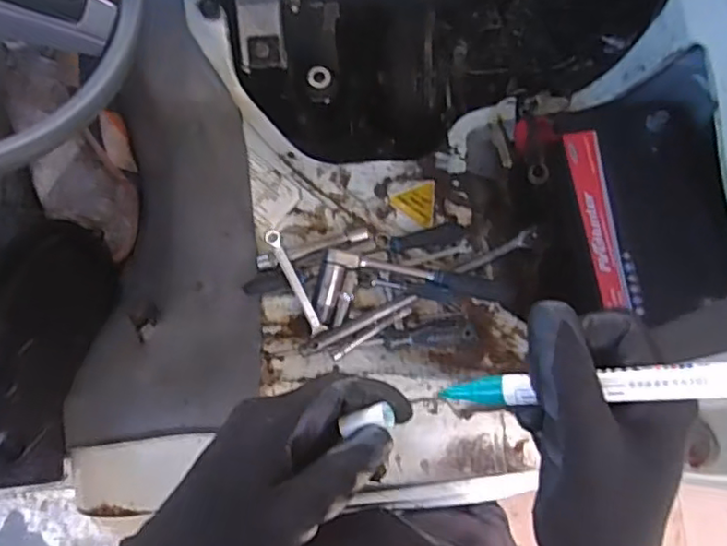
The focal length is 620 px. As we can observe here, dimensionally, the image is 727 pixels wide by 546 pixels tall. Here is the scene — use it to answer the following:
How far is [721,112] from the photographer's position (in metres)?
0.681

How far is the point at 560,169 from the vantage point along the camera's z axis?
81.1 centimetres

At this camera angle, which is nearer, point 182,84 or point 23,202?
point 182,84

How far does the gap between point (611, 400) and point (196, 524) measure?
219 mm

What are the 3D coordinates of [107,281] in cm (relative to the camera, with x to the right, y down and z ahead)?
(-42.0, 1.4, 101.5)

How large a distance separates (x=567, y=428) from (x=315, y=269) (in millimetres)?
549

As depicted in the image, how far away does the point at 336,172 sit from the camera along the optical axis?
82.7 centimetres

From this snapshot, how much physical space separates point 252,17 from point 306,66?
3.99 inches

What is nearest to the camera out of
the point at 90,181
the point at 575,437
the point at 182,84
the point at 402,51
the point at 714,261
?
the point at 575,437

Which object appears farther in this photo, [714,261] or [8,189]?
[8,189]

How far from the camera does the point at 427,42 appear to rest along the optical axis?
0.895 m

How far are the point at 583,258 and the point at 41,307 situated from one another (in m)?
0.819

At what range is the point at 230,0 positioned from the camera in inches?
32.58

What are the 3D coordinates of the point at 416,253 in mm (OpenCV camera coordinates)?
(70, -26, 816)

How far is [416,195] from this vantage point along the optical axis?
82.9cm

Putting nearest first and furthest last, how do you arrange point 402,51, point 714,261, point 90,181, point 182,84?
point 714,261
point 182,84
point 402,51
point 90,181

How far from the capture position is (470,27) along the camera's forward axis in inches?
34.39

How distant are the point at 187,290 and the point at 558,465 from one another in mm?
614

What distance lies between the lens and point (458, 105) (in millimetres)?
950

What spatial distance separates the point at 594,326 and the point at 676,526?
1.347 m

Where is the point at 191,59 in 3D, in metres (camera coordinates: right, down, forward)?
(-0.236, -0.293, 0.841)

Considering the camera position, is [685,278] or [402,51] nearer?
[685,278]

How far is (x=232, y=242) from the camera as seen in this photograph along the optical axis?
80.8 centimetres
